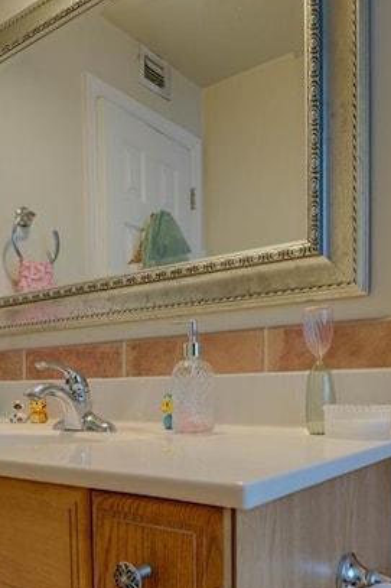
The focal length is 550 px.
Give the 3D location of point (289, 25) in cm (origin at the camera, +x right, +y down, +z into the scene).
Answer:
(14, -41, 103)

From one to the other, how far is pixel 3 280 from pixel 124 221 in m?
0.42

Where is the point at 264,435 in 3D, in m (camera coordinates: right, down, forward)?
(0.11, 0.22, 0.84)

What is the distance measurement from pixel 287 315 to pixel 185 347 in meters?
0.19

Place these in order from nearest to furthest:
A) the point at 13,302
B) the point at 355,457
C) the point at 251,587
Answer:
the point at 251,587 < the point at 355,457 < the point at 13,302

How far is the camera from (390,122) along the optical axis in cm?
93

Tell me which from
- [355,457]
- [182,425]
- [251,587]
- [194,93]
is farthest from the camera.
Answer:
[194,93]

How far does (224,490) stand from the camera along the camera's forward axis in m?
0.40

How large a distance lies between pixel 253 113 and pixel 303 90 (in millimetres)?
100

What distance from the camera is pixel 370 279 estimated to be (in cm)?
90

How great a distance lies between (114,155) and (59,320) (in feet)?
1.20

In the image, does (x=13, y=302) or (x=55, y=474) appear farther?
(x=13, y=302)

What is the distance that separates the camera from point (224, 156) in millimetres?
1077

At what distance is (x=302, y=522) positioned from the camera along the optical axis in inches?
20.2

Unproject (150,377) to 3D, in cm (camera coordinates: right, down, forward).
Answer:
(-9, 17, 109)

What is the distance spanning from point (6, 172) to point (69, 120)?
0.79 ft

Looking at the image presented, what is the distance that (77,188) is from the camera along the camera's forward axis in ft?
4.25

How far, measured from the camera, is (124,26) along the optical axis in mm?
1261

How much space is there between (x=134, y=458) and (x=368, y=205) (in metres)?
0.57

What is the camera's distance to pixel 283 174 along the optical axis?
39.6 inches

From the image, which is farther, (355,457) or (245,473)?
(355,457)

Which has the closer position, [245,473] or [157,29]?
[245,473]

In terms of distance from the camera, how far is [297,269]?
3.13 ft
